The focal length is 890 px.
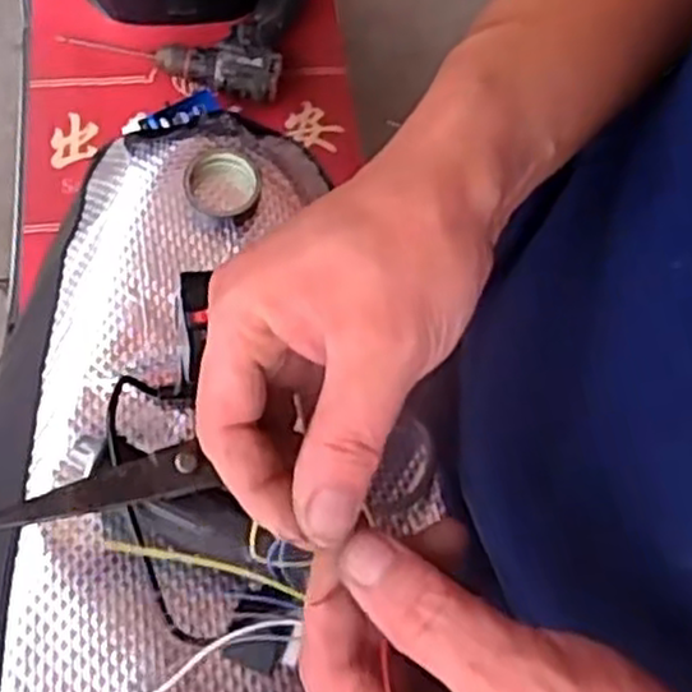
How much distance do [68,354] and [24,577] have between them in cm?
12.7

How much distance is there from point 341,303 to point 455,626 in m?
0.089

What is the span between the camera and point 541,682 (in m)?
0.247

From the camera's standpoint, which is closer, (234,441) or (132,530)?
(234,441)

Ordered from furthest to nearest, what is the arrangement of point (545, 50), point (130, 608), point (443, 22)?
point (443, 22), point (130, 608), point (545, 50)

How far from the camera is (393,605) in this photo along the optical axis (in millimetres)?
262

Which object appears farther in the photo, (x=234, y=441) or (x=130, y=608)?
(x=130, y=608)

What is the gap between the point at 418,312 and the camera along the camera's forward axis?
10.42 inches

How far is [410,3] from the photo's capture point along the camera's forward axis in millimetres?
1383

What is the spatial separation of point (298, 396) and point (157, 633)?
0.192m

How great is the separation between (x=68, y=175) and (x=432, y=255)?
788 mm

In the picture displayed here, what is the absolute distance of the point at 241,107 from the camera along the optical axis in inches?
39.66

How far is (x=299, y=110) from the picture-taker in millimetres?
1026

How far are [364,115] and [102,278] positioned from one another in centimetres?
92.9

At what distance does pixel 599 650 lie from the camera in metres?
0.258

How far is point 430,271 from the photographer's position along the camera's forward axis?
0.267 metres

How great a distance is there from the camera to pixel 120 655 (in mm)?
446

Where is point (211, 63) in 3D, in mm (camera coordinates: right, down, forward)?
(-156, -331, 992)

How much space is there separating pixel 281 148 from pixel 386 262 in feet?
1.200

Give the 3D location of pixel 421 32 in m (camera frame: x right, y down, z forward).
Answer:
(0.122, -0.492, 1.359)

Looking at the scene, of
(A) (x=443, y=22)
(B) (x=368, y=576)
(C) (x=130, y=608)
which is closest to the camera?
(B) (x=368, y=576)

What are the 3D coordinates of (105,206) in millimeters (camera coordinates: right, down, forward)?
(-159, -92, 566)

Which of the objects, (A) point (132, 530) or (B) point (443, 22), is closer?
(A) point (132, 530)
